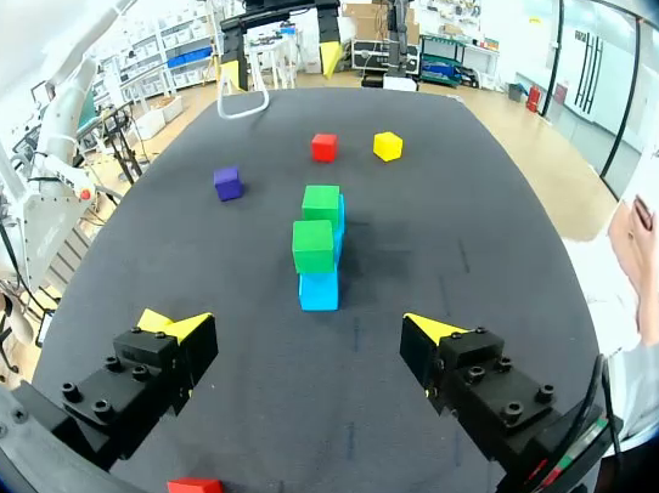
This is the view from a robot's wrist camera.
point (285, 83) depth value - 2606 mm.
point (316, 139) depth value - 341 mm.
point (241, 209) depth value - 297 mm.
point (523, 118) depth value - 2539 mm.
